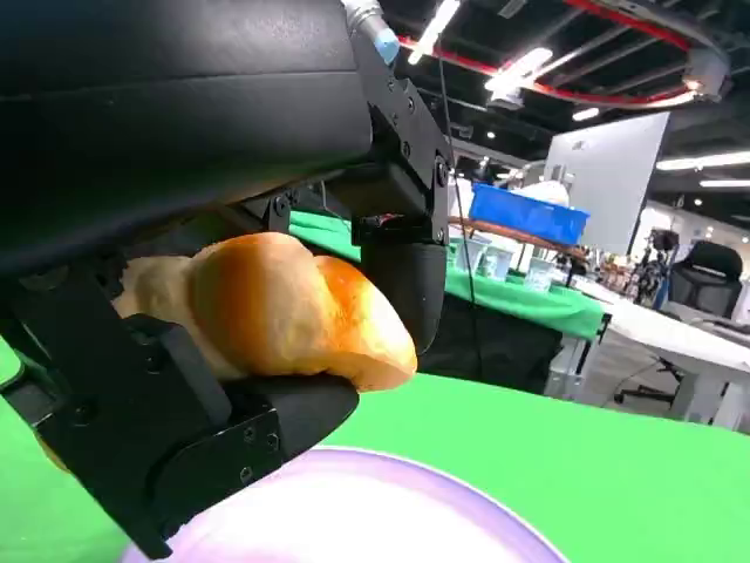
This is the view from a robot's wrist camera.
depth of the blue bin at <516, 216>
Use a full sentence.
The photo places the blue bin at <516, 216> at a depth of 937 mm.
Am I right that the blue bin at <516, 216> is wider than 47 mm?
Yes.
